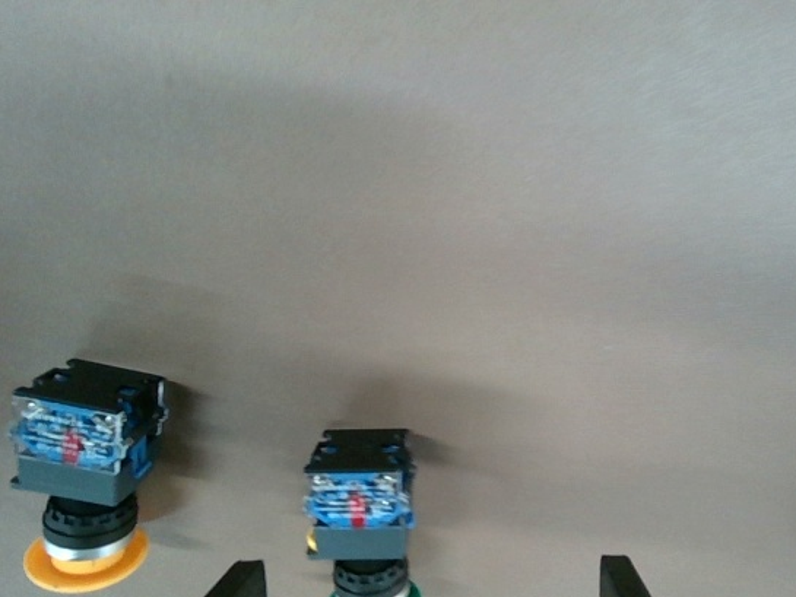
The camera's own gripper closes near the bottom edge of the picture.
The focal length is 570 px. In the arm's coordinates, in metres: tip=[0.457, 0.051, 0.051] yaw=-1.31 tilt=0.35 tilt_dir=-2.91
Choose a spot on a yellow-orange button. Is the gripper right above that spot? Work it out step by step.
Yellow-orange button: at (86, 476)
Spot straight below the gripper: (446, 450)
Offset right in the picture ~ -0.120 m
Offset up in the picture ~ 0.010 m, after correcting for the viewing angle (in raw pixels, the point is below the landing spot)
Picture right, in the arm's axes = (cos(yaw), sin(yaw)) = (cos(-1.31), sin(-1.31)) = (0.258, -0.966)
Picture up, in the arm's axes = (-sin(yaw), cos(yaw)) = (0.966, 0.258)
Move = offset right * picture right + offset up * picture up = -0.120 * (0.258, -0.966) + 0.010 * (0.966, 0.258) = (-0.021, 0.118) m
New position = tip + move = (0.457, 0.051) + (-0.021, 0.118) = (0.436, 0.169) m
Length of the move = sqrt((-0.021)**2 + 0.118**2) = 0.120 m
Lined up (within 0.02 m)? 0.120 >= 0.02, so no
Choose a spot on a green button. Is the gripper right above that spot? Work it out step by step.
Green button: at (362, 545)
Spot straight below the gripper: (446, 450)
Offset right in the picture ~ -0.029 m
Offset up in the picture ~ -0.020 m
Picture right, in the arm's axes = (cos(yaw), sin(yaw)) = (cos(-1.31), sin(-1.31)) = (0.258, -0.966)
Picture up, in the arm's axes = (-sin(yaw), cos(yaw)) = (0.966, 0.258)
Move = offset right * picture right + offset up * picture up = -0.029 * (0.258, -0.966) + (-0.020) * (0.966, 0.258) = (-0.027, 0.023) m
New position = tip + move = (0.457, 0.051) + (-0.027, 0.023) = (0.430, 0.074) m
Length of the move = sqrt((-0.027)**2 + 0.023**2) = 0.035 m
Lined up (within 0.02 m)? 0.035 >= 0.02, so no
